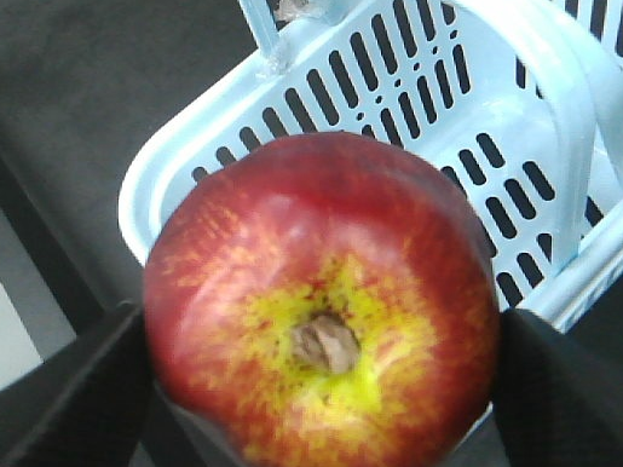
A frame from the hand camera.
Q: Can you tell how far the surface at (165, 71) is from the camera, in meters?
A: 0.570 meters
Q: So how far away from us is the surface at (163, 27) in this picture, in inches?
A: 23.8 inches
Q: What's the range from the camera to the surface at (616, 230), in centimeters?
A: 22.0 centimeters
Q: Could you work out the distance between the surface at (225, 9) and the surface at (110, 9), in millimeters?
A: 141 millimeters
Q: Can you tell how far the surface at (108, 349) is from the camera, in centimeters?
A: 9.8 centimeters
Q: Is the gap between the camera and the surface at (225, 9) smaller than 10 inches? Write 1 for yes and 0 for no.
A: 0
